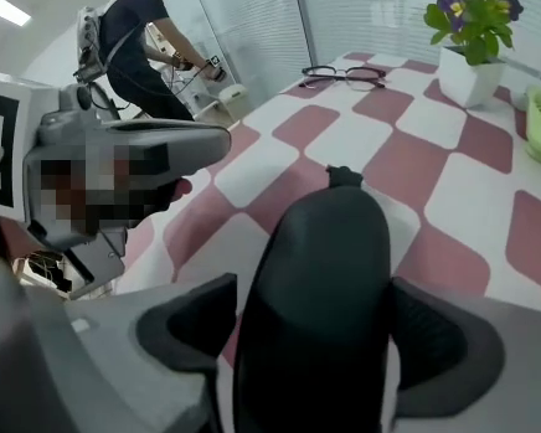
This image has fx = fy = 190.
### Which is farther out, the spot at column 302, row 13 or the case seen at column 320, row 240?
spot at column 302, row 13

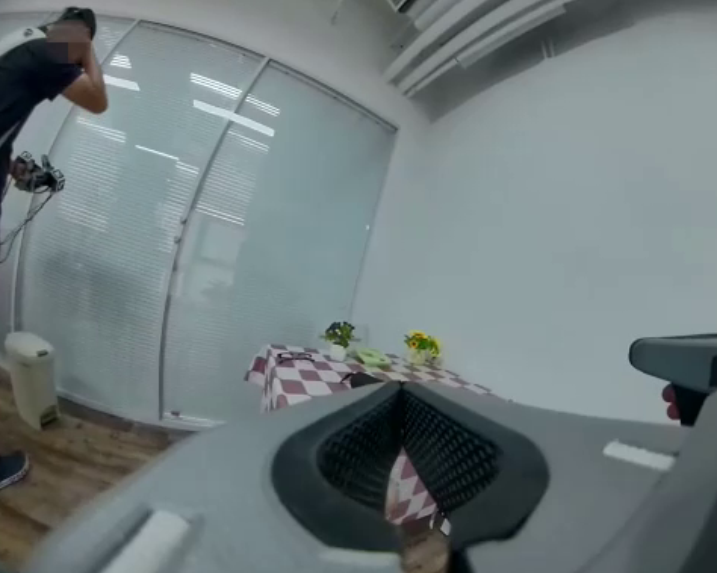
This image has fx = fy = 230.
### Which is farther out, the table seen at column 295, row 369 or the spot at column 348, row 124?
spot at column 348, row 124

